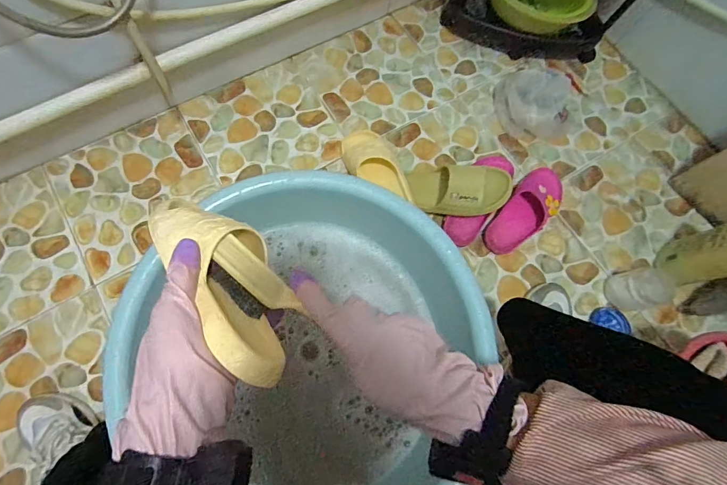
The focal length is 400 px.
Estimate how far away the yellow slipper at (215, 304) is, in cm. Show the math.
Edges: (177, 206), (275, 386)
Real span across the view ≈ 19.9 cm
Span in the image = √((275 − 177)² + (386 − 206)²) = 205 px
Depth = focal length × real span / span in the image = 400 × 19.9 / 205 = 38.8 cm
